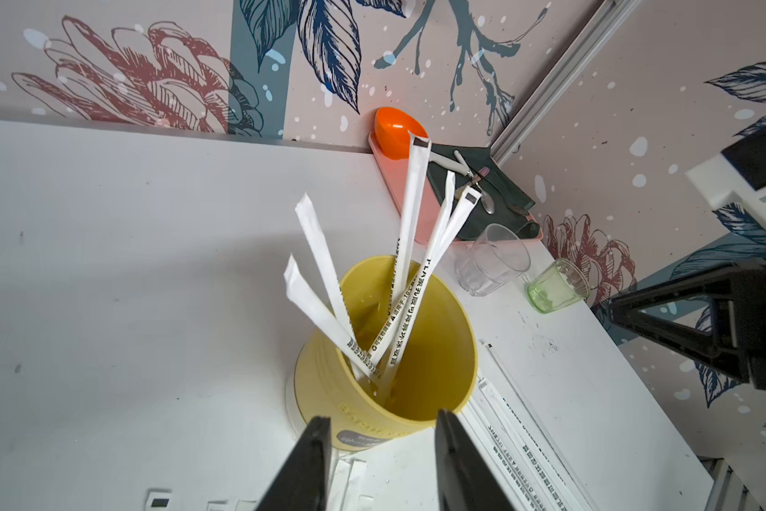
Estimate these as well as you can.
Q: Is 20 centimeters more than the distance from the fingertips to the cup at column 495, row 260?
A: no
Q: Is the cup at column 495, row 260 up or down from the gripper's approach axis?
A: down
